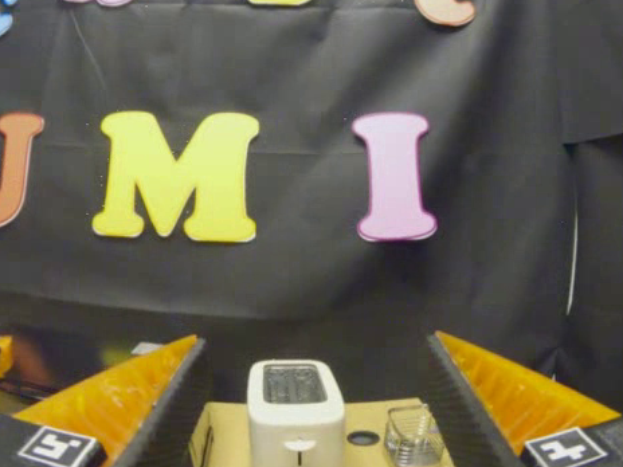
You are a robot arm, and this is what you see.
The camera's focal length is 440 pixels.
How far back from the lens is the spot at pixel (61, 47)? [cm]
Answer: The spot at pixel (61, 47) sits about 80.5 cm away.
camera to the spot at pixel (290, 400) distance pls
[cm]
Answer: Depth: 55.5 cm.
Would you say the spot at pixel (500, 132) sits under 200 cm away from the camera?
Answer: Yes.
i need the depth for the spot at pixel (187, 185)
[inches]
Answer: 34.1 in or so.
